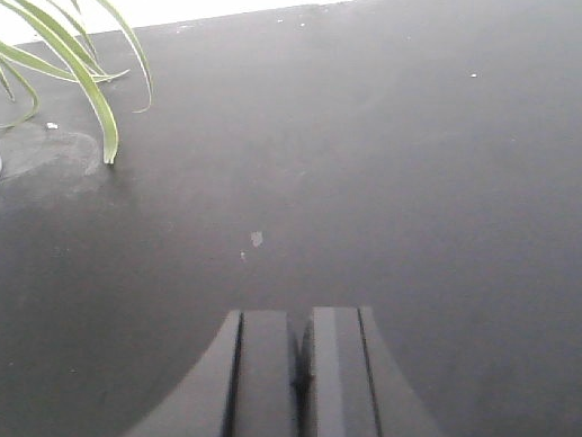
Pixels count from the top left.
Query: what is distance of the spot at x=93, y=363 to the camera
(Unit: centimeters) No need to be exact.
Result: 29 centimeters
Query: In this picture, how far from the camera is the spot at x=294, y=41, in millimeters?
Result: 632 millimeters
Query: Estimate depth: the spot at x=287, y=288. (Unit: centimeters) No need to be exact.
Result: 32 centimeters
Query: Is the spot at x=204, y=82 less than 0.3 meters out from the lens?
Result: nope
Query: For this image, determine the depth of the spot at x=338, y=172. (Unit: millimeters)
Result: 405 millimeters
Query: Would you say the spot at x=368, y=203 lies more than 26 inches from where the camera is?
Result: nope
